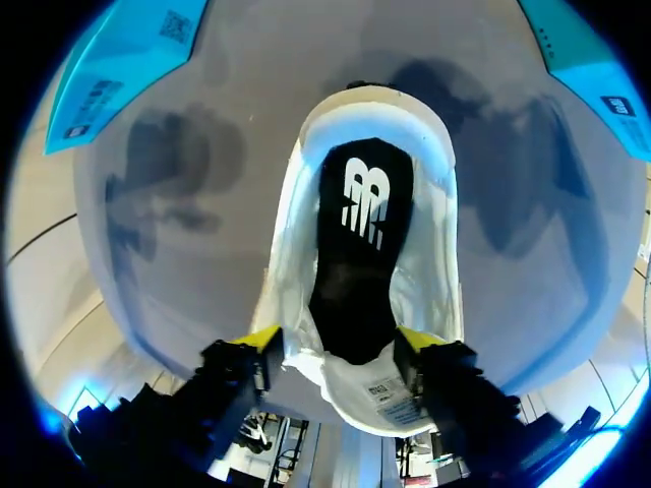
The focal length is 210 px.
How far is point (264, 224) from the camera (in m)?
0.190
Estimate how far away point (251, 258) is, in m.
0.206
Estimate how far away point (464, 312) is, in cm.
20.8
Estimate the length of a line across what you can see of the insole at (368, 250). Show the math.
Physical size ≈ 5.6 cm
Opposite edges: (317, 247), (398, 253)
Apparent size = √((398 - 317)² + (253 - 247)²) = 81 px
